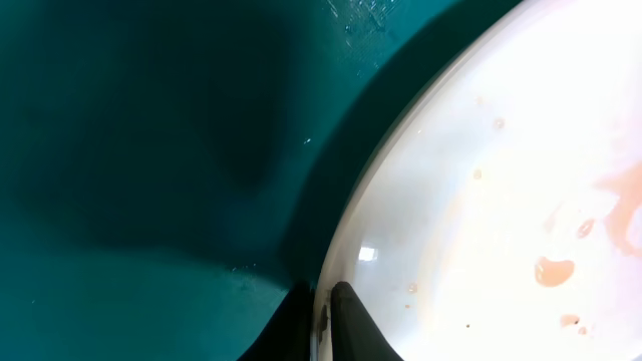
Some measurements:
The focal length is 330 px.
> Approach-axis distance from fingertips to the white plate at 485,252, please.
Roughly 1.1 cm
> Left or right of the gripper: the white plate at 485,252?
Right
